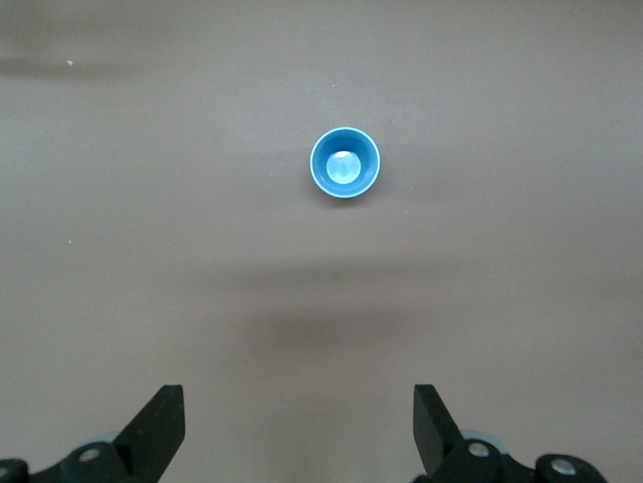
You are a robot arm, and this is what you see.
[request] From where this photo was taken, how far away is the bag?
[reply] bag not found
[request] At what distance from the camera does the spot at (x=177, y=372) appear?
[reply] 60.7 centimetres
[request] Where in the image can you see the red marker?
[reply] no red marker in this image
